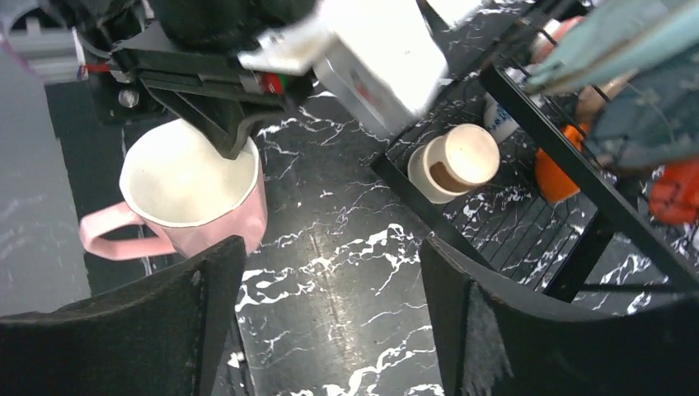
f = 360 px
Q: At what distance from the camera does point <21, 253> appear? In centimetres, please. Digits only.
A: 34.4
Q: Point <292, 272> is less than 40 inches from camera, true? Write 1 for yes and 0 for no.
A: 1
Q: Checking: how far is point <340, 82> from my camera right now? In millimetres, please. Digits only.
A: 147
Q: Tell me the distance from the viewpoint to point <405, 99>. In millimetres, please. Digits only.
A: 136
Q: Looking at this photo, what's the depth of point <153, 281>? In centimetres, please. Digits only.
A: 9.4
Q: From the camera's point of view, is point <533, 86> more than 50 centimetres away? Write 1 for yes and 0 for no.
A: 0
